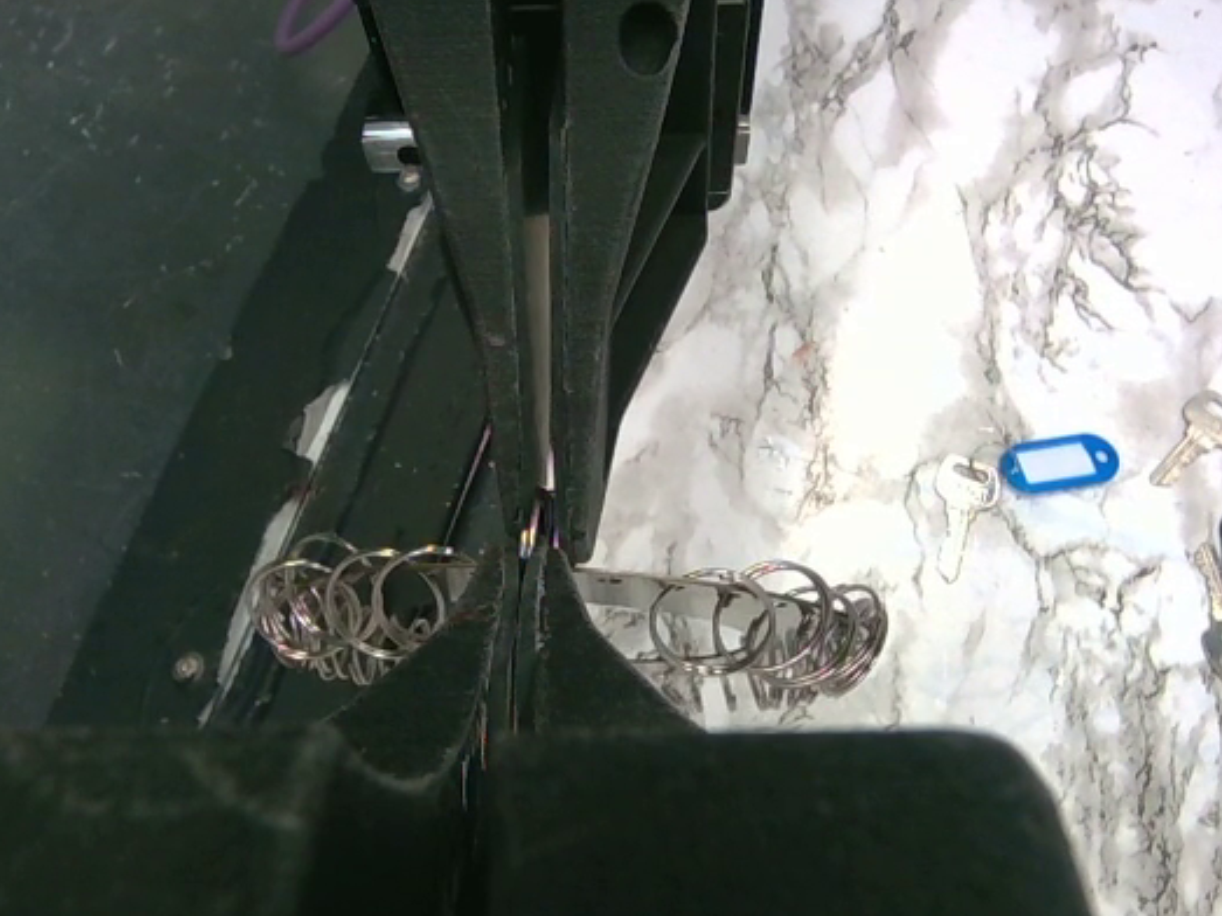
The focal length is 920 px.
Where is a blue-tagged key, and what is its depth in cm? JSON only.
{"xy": [1064, 461], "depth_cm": 37.6}
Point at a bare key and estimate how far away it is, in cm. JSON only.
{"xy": [1216, 421], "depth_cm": 38.3}
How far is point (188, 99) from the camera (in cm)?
46.1
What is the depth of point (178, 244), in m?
0.430
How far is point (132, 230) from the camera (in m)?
0.434
